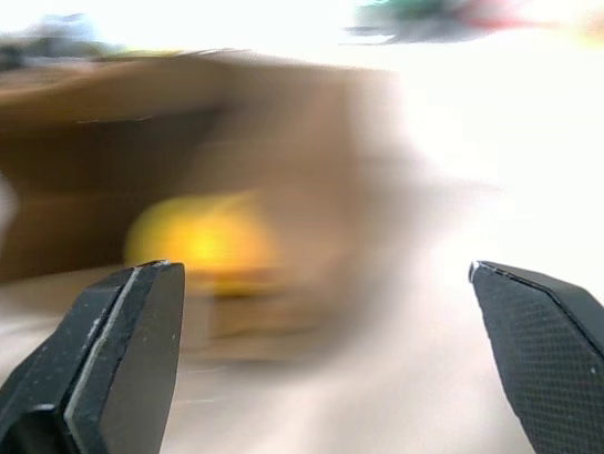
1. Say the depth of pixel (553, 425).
Pixel (553, 425) lies at roughly 74 millimetres from the camera.
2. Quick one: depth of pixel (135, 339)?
Pixel (135, 339) is at a depth of 65 millimetres.
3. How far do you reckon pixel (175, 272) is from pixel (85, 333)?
The actual distance between pixel (175, 272) and pixel (85, 333) is close to 31 millimetres.
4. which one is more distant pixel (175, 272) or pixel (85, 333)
Of pixel (175, 272) and pixel (85, 333), the more distant from the viewpoint is pixel (175, 272).
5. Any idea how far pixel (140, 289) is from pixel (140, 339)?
Measured point to point, pixel (140, 289) and pixel (140, 339) are 10 millimetres apart.
